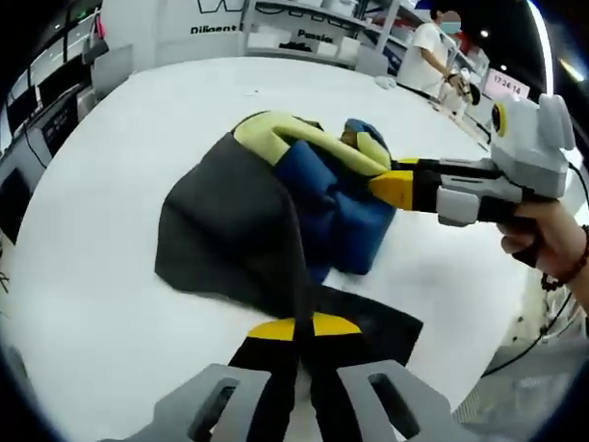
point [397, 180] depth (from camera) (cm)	12.5
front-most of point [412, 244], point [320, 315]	point [320, 315]
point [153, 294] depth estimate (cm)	11.4
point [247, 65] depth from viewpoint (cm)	54.8
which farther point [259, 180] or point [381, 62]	point [381, 62]
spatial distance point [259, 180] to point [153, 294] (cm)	11.1
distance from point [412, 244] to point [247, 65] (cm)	73.3
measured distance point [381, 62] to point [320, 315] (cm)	263.7
